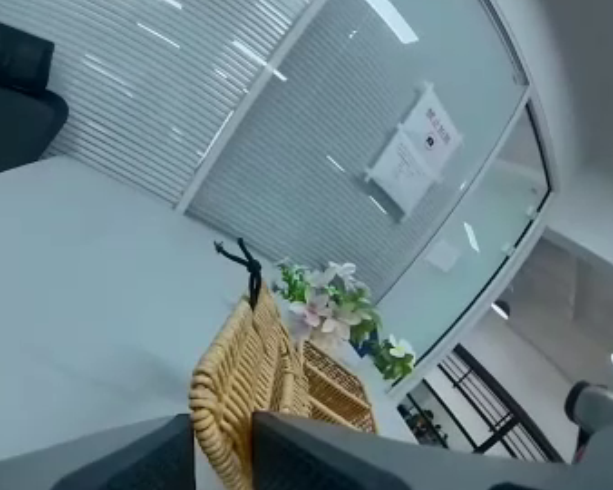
The image puts the spot at (20,189) at a depth of 32 cm.
From where the picture was taken, the spot at (184,51) is about 69 cm away.
The depth of the spot at (106,62) minus the depth of the spot at (24,107) comes out to 15 cm.
The z-distance from the camera to the spot at (33,146) is 48 cm.
Measured from the camera, the closer of the spot at (223,235) and the spot at (124,469) is the spot at (124,469).
